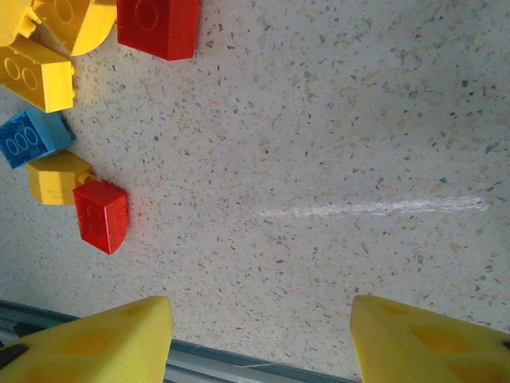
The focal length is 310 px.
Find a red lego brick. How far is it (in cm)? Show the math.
Location: (160, 28)
Edge pixels: (118, 30), (197, 30)
Span in pixels = 197 − 118 = 79 px
True span ≈ 3.7 cm
Depth = focal length × true span / span in pixels = 310 × 3.7 / 79 = 14.5 cm
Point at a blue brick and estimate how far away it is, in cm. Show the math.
Location: (34, 133)
Edge pixels: (24, 110), (42, 156)
Span in pixels = √((42 − 24)² + (156 − 110)²) = 49 px
True span ≈ 3.3 cm
Depth = focal length × true span / span in pixels = 310 × 3.3 / 49 = 20.9 cm
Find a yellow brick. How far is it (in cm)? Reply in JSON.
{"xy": [53, 175], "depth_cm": 22.3}
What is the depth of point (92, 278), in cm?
32.0
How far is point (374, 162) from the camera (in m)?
0.145
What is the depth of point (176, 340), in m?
0.304
